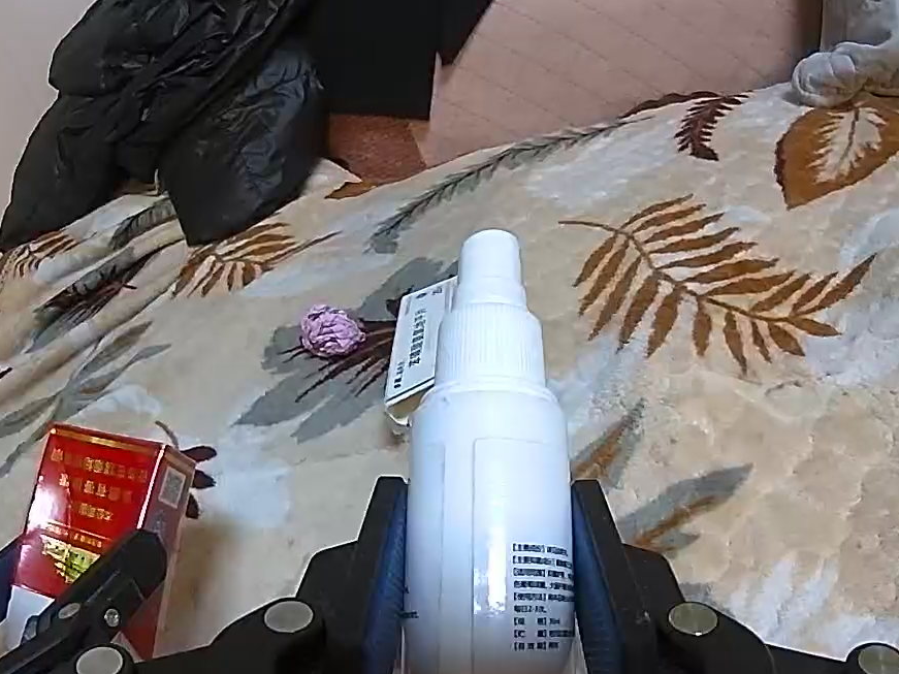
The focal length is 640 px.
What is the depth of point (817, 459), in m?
0.206
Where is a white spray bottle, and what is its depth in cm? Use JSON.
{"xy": [489, 498], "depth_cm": 10.3}
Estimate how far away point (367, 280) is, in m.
0.399
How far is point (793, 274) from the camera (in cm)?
28.7
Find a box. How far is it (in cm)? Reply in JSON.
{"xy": [414, 358], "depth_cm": 27.1}
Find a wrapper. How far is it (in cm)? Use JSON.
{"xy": [331, 329], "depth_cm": 33.1}
